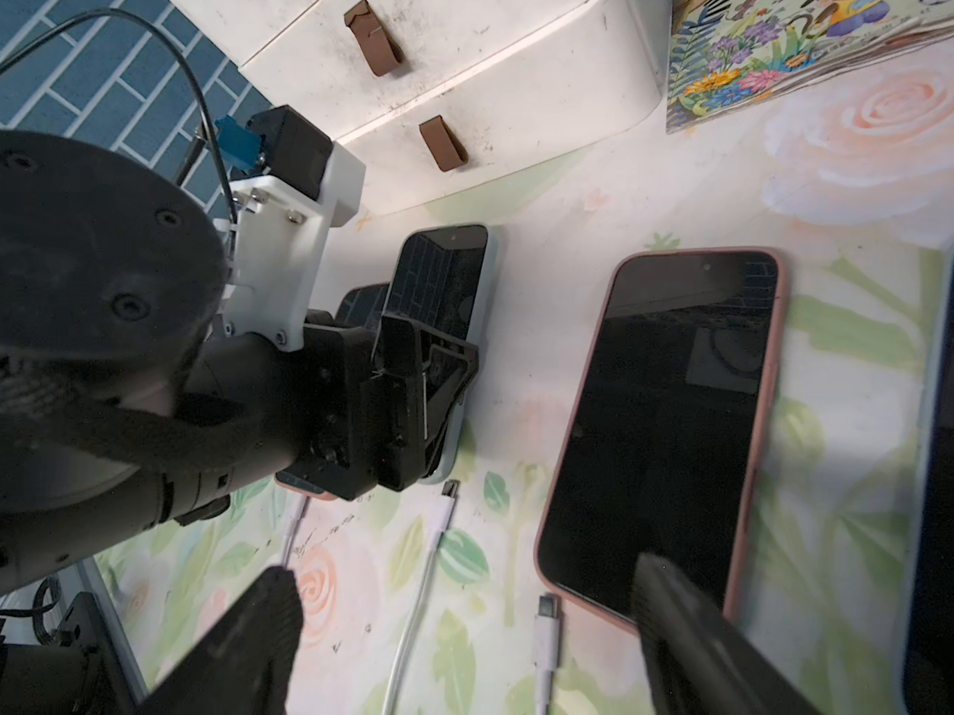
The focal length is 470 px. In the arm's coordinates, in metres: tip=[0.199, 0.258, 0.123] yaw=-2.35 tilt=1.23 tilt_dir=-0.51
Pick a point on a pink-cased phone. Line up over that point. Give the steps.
Pink-cased phone: pixel (670, 428)
Where the gripper would land: (651, 644)
Offset right in the image ≈ 0.027 m
Offset up in the image ≈ 0.066 m
Image right, in the arm's axes = (cos(yaw), sin(yaw)) = (cos(-2.35), sin(-2.35)) = (-0.703, -0.711)
Image up, in the arm's axes = (-sin(yaw), cos(yaw)) = (0.711, -0.703)
Move = offset right × image right + offset up × image up = 0.027 × (-0.703, -0.711) + 0.066 × (0.711, -0.703) = (0.028, -0.066) m
Goal = tip + move = (0.199, 0.258) + (0.028, -0.066) = (0.227, 0.192) m
Distance to move = √(0.028² + (-0.066)²) = 0.072 m
Lined up before the move (within 0.02 m)? 0.072 ≥ 0.02, so no
